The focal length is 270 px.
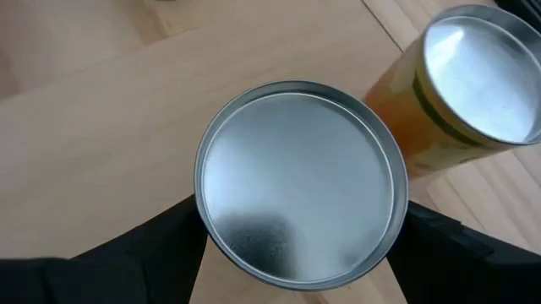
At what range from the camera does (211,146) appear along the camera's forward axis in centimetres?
8.4

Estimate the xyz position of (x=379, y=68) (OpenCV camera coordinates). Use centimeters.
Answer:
(9.3, -7.2, 22.9)

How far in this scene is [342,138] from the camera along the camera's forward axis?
90mm

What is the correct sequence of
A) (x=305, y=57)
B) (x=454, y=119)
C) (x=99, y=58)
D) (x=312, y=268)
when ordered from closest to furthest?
(x=312, y=268) → (x=454, y=119) → (x=305, y=57) → (x=99, y=58)

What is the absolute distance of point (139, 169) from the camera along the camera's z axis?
176 mm

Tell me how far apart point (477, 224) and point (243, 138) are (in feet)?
0.879

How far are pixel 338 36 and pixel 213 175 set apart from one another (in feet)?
0.656

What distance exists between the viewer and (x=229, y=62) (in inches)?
8.22

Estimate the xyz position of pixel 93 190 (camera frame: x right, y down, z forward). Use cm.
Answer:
(-10.8, 2.2, 16.7)

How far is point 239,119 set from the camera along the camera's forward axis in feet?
0.289

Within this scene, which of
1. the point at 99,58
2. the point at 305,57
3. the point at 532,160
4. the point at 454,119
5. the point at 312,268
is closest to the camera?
the point at 312,268

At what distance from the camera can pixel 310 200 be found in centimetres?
8.1

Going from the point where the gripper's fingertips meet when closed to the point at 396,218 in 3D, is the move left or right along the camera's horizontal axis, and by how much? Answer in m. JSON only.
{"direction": "right", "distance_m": 0.029}

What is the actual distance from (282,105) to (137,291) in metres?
0.066

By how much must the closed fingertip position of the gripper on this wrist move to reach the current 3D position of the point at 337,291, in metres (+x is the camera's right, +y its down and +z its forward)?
(0.043, 0.088, 0.102)

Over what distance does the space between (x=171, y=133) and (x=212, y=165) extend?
0.116 metres

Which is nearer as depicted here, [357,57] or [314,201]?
[314,201]

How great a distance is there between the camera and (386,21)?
1.014 feet

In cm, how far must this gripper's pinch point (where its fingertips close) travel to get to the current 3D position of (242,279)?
8.5

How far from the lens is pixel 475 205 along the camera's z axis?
25.5cm

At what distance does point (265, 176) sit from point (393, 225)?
1.63 inches

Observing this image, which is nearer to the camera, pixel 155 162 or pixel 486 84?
pixel 486 84

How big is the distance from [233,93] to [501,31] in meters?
0.153

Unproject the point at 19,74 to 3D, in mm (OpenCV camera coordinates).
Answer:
(-209, -67, 227)

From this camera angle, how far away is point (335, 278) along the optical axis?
7.4 centimetres

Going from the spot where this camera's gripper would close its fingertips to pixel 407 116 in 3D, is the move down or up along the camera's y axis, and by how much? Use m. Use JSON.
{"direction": "up", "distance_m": 0.036}

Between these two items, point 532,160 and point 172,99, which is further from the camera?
point 532,160
